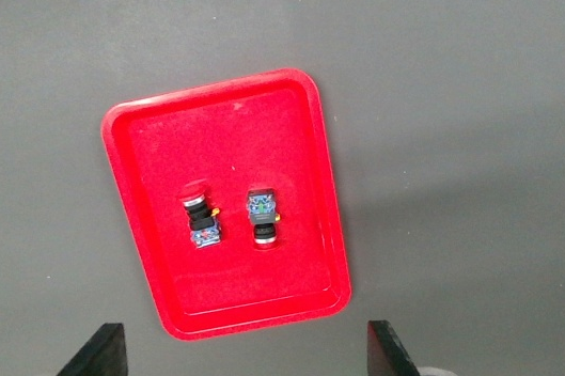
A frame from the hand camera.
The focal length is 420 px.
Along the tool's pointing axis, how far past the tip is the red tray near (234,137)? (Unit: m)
Roughly 0.369 m

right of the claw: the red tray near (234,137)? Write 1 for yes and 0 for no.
0

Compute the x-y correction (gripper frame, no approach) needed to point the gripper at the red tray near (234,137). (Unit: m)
Left: 0.041 m; up: 0.100 m

